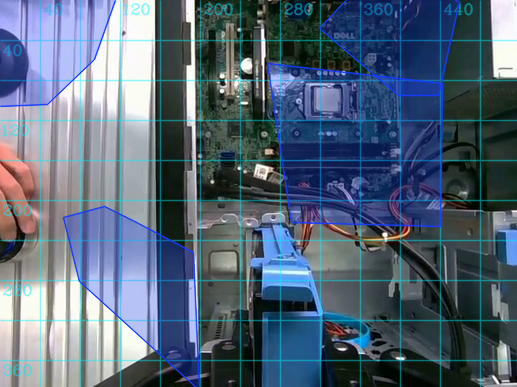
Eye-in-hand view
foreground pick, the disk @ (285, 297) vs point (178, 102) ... disk @ (285, 297)
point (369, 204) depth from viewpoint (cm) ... 38.6
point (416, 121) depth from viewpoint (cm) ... 37.8
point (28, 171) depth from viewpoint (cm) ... 37.1
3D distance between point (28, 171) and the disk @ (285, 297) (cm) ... 38.8
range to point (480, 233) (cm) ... 25.6
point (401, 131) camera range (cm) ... 39.9
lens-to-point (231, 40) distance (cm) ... 37.4
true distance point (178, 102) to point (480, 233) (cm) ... 25.5
